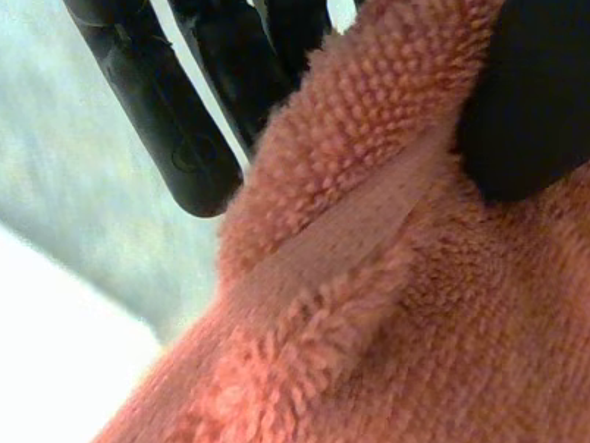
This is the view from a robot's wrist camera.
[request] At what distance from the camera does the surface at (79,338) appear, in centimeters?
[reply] 48.4 cm
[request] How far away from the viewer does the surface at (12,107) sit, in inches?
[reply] 20.1 in
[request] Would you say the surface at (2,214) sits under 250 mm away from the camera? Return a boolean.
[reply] false
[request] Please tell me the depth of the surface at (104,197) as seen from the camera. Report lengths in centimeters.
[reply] 54.1 cm
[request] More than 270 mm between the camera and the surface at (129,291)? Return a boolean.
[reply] true
